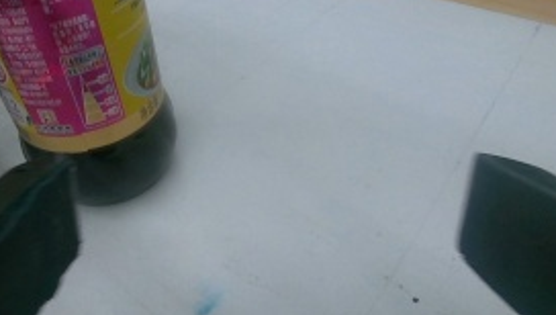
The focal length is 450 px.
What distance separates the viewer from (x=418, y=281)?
0.17 metres

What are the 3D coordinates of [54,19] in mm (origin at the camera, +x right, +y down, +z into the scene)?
(-67, -41, 126)

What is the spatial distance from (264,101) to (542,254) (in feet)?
0.57

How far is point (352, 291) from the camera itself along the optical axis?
161 millimetres

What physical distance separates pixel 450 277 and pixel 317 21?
0.637 ft

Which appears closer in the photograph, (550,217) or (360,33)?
(550,217)

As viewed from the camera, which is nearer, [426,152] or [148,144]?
[148,144]

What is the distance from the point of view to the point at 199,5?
320 mm

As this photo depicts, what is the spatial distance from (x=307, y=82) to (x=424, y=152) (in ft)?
0.25

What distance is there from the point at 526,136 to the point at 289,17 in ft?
0.53

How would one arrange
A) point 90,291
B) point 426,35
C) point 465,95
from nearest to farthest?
point 90,291 → point 465,95 → point 426,35

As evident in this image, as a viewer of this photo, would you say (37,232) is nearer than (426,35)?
Yes

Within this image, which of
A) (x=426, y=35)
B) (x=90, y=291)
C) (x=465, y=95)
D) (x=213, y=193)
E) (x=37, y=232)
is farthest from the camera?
(x=426, y=35)

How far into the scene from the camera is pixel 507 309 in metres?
0.16

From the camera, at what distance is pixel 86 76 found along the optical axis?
0.14 m

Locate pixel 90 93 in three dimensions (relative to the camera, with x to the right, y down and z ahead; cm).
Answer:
(-6.4, -2.2, 14.6)

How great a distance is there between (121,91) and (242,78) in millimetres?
109

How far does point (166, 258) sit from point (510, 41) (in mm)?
245

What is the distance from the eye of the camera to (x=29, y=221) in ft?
0.22

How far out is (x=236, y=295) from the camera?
0.518ft

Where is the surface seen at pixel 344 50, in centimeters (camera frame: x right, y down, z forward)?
(4.0, -6.6, 27.8)

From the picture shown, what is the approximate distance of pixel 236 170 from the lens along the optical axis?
0.20 m

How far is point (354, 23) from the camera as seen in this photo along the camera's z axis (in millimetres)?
301
